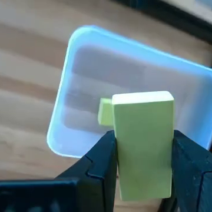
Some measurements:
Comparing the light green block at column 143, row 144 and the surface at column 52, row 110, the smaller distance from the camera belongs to the light green block at column 143, row 144.
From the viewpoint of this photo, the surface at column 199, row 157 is 70 mm away.
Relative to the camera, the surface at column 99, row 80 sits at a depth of 256 mm.
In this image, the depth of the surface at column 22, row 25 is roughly 228 mm.
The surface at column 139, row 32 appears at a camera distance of 251 mm.
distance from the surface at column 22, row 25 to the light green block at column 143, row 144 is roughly 209 mm
